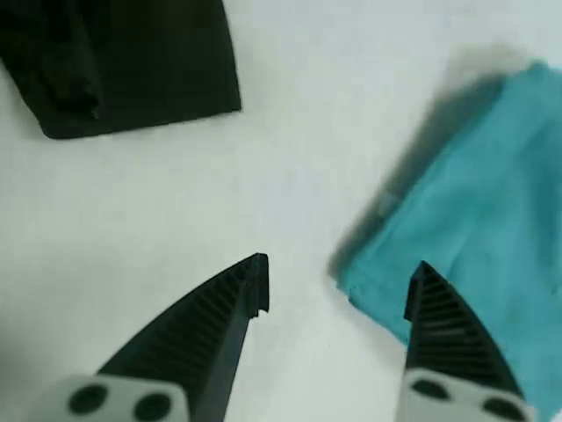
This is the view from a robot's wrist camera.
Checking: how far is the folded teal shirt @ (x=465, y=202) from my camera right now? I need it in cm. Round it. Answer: About 22 centimetres from the camera.
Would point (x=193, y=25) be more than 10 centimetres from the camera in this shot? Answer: Yes.
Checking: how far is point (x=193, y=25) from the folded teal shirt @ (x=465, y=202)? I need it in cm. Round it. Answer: roughly 17 centimetres
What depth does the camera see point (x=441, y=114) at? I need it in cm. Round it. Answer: About 22 centimetres.
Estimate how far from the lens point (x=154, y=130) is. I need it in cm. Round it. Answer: The camera is 20 centimetres from point (x=154, y=130).
